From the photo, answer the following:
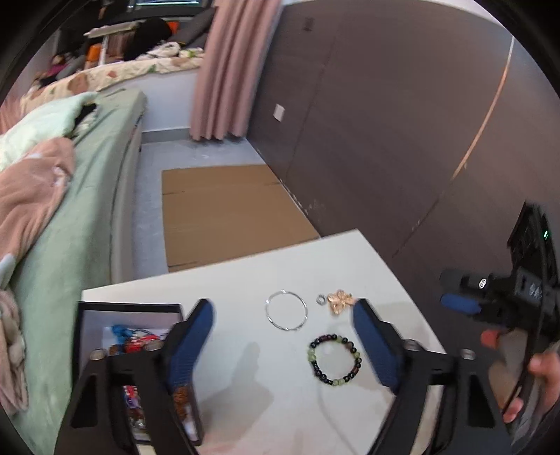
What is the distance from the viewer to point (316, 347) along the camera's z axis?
0.222 metres

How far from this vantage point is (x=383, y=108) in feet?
1.947

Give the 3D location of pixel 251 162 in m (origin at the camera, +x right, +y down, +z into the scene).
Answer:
(-0.202, -0.542, 1.365)

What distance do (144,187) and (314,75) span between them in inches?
41.26

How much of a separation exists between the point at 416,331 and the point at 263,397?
24.4 centimetres

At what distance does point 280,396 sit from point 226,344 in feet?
0.258

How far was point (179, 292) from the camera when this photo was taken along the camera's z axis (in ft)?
0.732

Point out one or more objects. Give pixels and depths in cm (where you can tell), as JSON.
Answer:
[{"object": "plain white table", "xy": [245, 280], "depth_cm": 26.0}, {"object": "black box", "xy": [84, 315]}, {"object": "thin silver bangle", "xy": [287, 311]}, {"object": "small silver ring", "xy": [321, 299]}, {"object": "beaded bracelet", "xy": [333, 360]}]

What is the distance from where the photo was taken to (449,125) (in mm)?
412

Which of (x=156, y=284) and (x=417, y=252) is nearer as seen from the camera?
(x=156, y=284)

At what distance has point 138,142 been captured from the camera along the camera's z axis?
3.097 ft

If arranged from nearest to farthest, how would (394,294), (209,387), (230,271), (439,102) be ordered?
(209,387)
(230,271)
(394,294)
(439,102)

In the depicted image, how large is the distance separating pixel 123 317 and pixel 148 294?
0.060 metres

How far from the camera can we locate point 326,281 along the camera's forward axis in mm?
291

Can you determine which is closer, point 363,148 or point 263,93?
point 363,148

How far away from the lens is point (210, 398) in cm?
15.8

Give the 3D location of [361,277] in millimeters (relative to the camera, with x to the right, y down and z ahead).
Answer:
(121, 52, 312)

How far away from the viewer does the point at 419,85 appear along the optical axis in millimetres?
443
